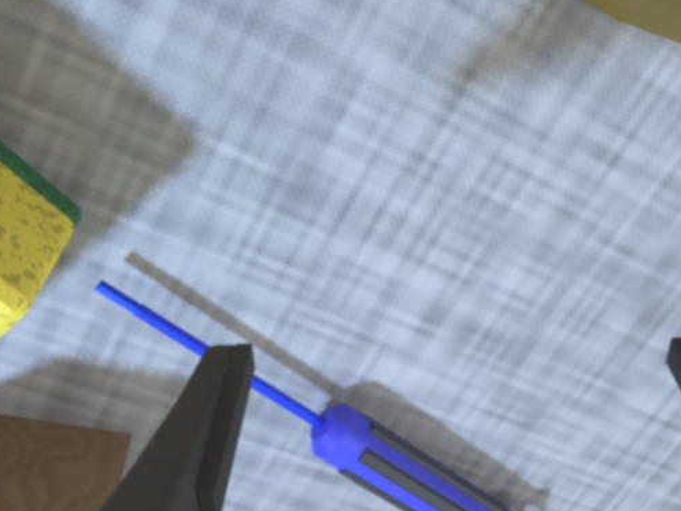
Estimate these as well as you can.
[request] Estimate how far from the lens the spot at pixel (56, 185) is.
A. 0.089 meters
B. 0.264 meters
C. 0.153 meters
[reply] C
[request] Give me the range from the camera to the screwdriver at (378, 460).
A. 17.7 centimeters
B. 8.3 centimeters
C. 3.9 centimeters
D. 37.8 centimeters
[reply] A
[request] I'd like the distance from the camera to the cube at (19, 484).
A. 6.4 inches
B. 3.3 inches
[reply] A
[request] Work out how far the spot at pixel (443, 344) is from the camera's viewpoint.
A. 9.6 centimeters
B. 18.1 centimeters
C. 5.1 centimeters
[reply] B
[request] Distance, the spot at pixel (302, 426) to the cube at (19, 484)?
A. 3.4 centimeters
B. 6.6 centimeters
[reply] B
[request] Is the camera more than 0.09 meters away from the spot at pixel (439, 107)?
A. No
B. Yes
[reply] B
